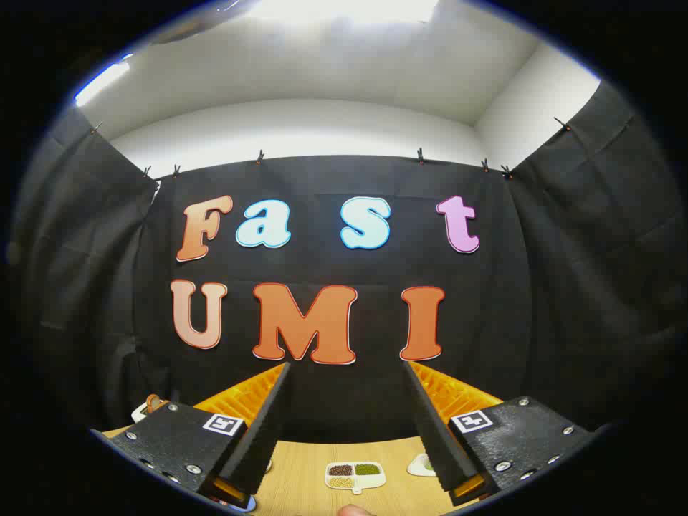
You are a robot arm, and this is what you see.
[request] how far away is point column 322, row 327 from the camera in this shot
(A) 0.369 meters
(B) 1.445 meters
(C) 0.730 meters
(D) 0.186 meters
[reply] (C) 0.730 meters
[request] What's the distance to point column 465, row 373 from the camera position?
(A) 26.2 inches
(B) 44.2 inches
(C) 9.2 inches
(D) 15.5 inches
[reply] (A) 26.2 inches
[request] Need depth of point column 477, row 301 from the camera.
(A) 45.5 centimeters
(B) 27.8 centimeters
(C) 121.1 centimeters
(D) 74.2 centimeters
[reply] (D) 74.2 centimeters
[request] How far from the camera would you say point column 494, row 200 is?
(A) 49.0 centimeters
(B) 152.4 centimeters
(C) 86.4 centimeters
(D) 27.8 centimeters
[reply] (C) 86.4 centimeters
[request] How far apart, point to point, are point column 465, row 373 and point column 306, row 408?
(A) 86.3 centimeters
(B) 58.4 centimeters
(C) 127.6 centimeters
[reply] (B) 58.4 centimeters
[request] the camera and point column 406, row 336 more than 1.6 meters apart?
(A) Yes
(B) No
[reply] (B) No
